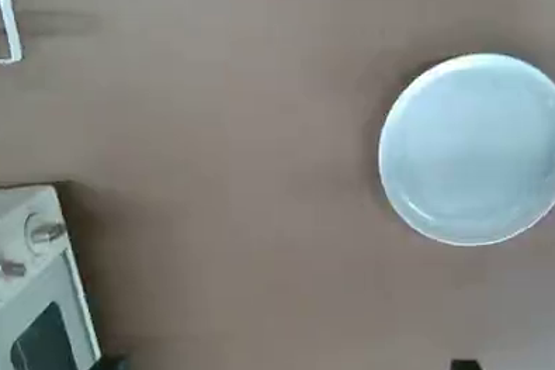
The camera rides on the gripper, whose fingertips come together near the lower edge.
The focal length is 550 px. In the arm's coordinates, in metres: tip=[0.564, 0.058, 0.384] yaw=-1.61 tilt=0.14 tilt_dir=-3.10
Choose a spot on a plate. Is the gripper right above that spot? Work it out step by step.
Plate: at (479, 139)
Going straight down, the gripper lands at: (314, 137)
Error right in the picture ≈ 0.158 m
Error up in the picture ≈ -0.003 m
Picture right, in the arm's axes = (cos(yaw), sin(yaw)) = (cos(-1.61), sin(-1.61)) = (-0.039, -0.999)
Picture up, in the arm's axes = (-sin(yaw), cos(yaw)) = (0.999, -0.039)
Move = error right × picture right + error up × picture up = 0.158 × (-0.039, -0.999) + (-0.003) × (0.999, -0.039) = (-0.009, -0.158) m
New position = tip + move = (0.564, 0.058) + (-0.009, -0.158) = (0.555, -0.100) m
Length of the move = √((-0.009)² + (-0.158)²) = 0.158 m
Lined up (within 0.02 m)? 0.158 ≥ 0.02, so no
